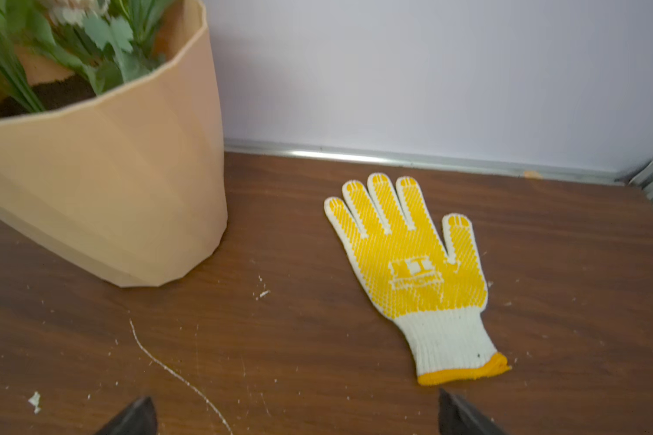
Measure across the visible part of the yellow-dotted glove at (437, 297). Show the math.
Real size ≈ 22.5 cm
Edge pixels: (376, 173), (477, 378)
Apparent size = √((477 - 376)² + (378 - 173)²) = 229 px
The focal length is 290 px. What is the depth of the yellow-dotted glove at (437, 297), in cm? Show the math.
Distance = focal length · real size / apparent size = 290 · 22.5 / 229 = 28.5 cm
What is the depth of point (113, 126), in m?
0.153
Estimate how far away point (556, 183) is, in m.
0.365
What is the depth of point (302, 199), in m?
0.350
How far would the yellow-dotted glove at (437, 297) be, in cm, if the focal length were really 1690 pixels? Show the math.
Distance = focal length · real size / apparent size = 1690 · 22.5 / 229 = 166.0 cm
